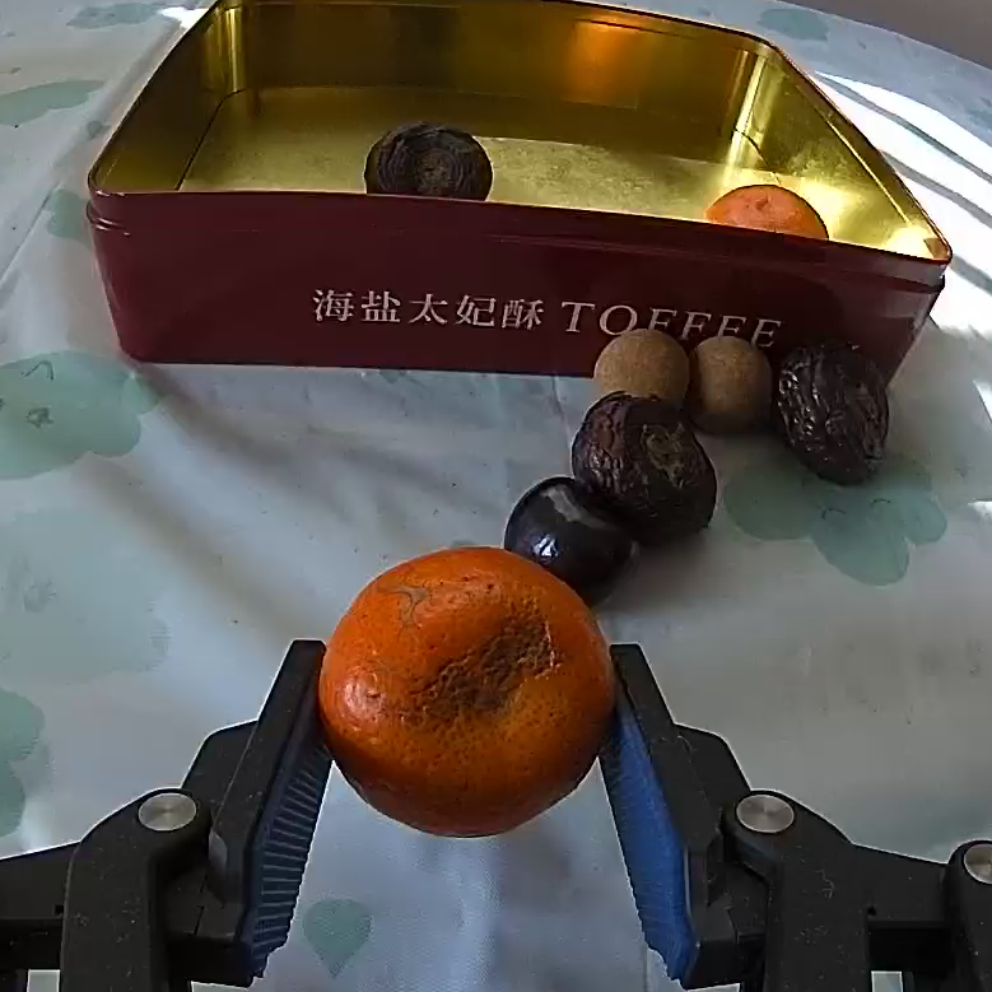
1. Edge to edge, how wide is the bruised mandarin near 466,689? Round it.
0.04 metres
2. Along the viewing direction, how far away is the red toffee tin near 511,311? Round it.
0.19 metres
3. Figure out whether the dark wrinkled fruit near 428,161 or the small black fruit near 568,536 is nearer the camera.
the small black fruit
